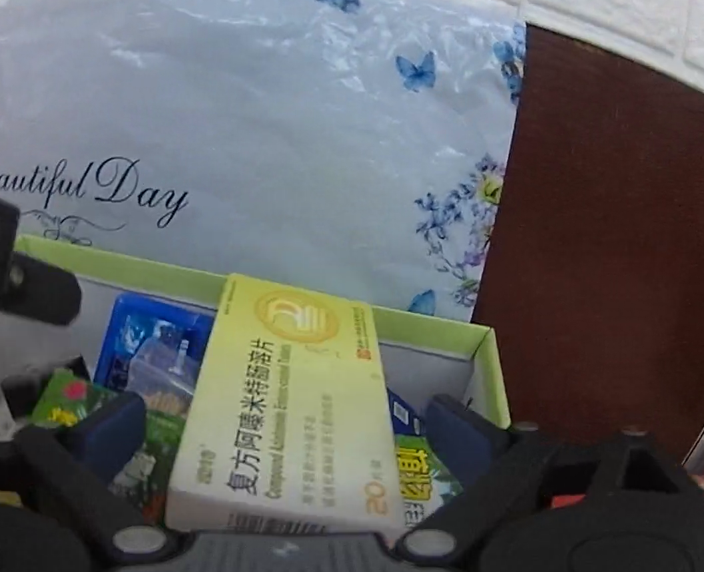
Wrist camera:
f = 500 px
point (35, 471) depth (from camera) (inches) = 2.7
distant one of point (282, 34), point (619, 515) = point (282, 34)
estimated depth of point (680, 359) (inches) = 10.2
Distance (point (680, 359), point (619, 515)) (inches) = 10.2
Euclidean distance point (282, 34) to point (35, 471) (inches) = 8.0
point (591, 407) distance from lens (inches) = 10.8
camera range to point (104, 503) (inches) = 2.4
